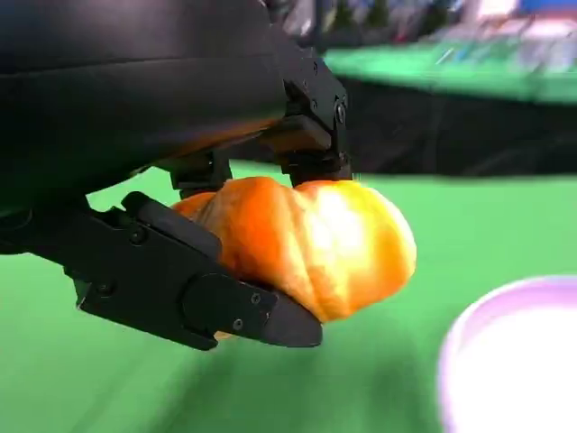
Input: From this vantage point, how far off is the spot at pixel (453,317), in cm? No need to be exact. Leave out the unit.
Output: 22
